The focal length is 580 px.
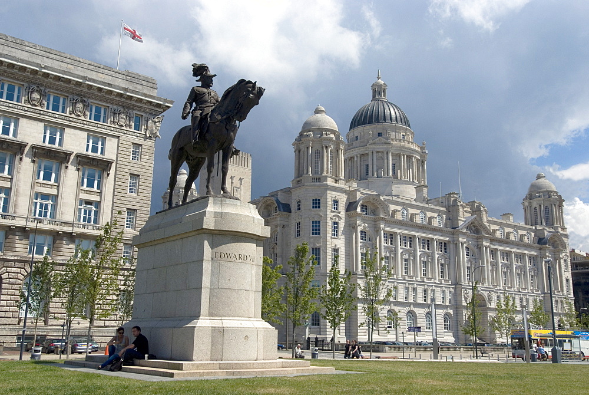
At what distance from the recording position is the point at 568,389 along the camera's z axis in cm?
1491

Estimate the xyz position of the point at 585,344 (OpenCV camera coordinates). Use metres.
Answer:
(32.72, 16.44, 65.25)

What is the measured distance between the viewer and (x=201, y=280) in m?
16.7

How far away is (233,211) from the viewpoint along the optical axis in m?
17.9

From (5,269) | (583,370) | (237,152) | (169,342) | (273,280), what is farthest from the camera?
(273,280)

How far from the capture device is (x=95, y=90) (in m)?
53.8

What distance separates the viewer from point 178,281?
1747cm

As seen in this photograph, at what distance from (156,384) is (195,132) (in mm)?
9105

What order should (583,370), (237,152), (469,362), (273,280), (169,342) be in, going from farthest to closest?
(273,280) → (469,362) → (583,370) → (237,152) → (169,342)

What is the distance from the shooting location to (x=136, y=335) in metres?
16.8

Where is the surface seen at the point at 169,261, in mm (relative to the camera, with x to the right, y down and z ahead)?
(-3894, 1998, 18156)

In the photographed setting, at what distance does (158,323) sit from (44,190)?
125 ft

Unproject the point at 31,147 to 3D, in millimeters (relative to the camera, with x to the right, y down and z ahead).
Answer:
(-22765, -4359, 50281)

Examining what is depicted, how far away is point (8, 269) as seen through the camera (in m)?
47.2

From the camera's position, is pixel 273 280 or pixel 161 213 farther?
pixel 273 280

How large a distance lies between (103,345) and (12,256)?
34.1 feet

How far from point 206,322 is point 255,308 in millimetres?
1832

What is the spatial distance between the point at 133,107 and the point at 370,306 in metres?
37.6

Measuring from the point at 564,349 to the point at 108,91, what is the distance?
55245 millimetres

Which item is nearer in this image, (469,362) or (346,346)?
(469,362)

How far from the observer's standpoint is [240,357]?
1611cm

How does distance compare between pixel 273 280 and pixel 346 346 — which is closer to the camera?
pixel 346 346

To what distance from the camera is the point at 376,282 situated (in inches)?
2886
